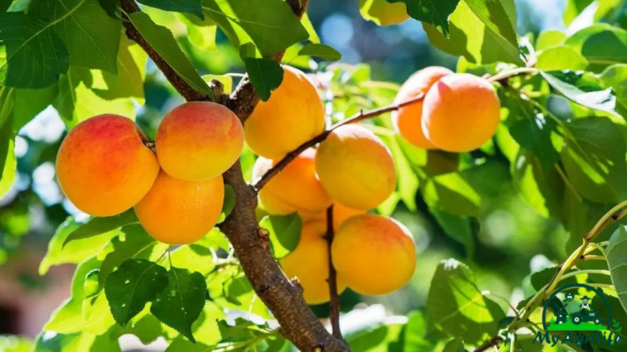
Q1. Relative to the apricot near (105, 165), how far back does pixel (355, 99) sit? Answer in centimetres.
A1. 24.9 cm

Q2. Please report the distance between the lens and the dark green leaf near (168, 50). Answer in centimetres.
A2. 56.6 cm

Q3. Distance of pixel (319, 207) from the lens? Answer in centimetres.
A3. 70.7 cm

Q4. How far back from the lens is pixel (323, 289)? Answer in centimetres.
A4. 71.5 cm

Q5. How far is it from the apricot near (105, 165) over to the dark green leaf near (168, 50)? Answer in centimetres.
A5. 6.5 cm

